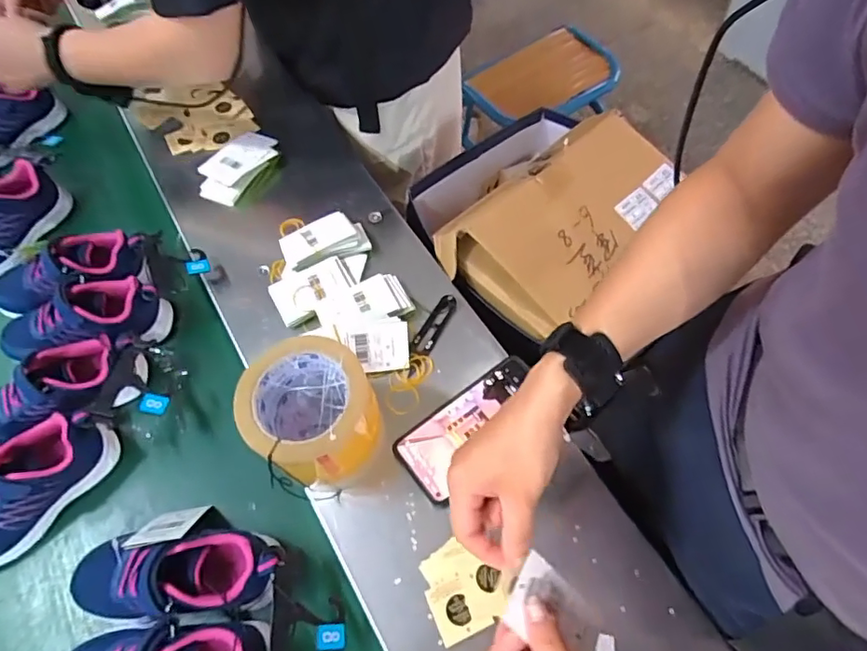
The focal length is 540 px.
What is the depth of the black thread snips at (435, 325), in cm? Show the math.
Opposite edges: (452, 295), (412, 354)
True size parallel to the image plane ~ 7.7 cm
Size in the image = sqrt((452 - 412)**2 + (354 - 295)**2) = 71 px
Depth = focal length * true size / size in the image = 540 * 7.7 / 71 = 58.6 cm
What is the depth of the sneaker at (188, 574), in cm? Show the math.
Opposite edges: (70, 581), (280, 562)
True size parallel to the image plane ~ 18.3 cm
Size in the image = sqrt((280 - 70)**2 + (581 - 562)**2) = 211 px
Depth = focal length * true size / size in the image = 540 * 18.3 / 211 = 46.8 cm
